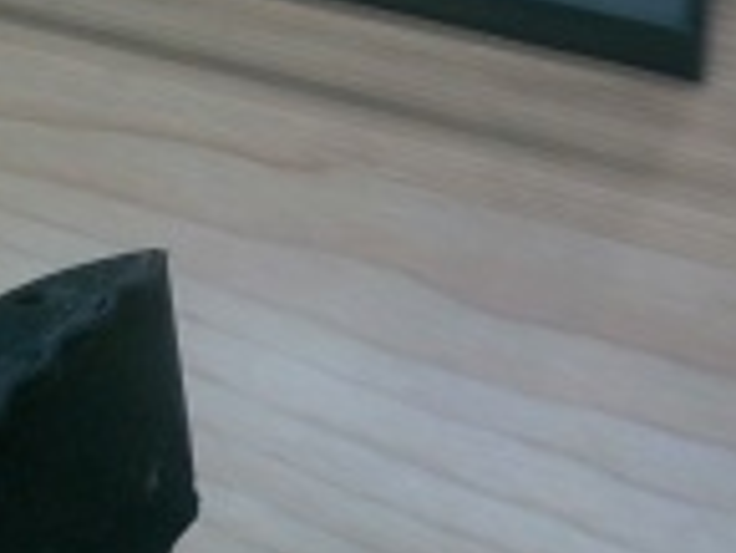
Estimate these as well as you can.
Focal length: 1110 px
Q: What is the distance between the camera and the spot at (637, 367)?
(1) 17.2 cm (2) 34.1 cm
A: 1
Q: Along the viewing direction, how far away is the spot at (611, 281)?
(1) 18.1 cm (2) 11.9 cm
A: 1
Q: How far away from the viewer does the spot at (175, 489) sit?
(1) 9.2 cm (2) 1.3 cm (3) 2.5 cm (4) 4.8 cm
A: 1
Q: Find which of the spot at (692, 388) and the spot at (58, 185) lies farther from the camera.
(1) the spot at (58, 185) (2) the spot at (692, 388)
A: 1
